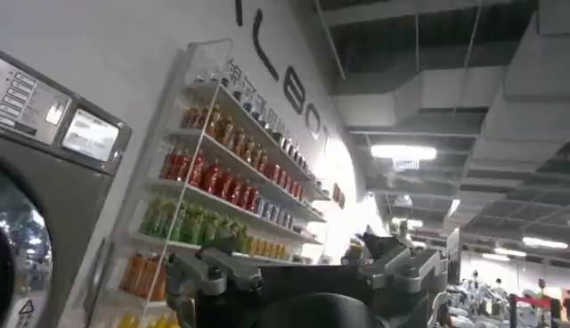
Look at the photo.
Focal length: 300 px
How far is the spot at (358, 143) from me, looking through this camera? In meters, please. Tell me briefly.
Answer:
Estimated at 6.92 meters.
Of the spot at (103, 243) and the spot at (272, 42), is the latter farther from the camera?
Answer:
Yes
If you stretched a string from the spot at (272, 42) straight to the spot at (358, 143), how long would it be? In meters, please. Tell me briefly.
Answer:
Around 4.30 meters, point to point.
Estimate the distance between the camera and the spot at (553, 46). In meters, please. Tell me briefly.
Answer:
Close to 3.03 meters.
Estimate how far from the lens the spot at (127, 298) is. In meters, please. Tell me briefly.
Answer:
Around 1.55 meters.
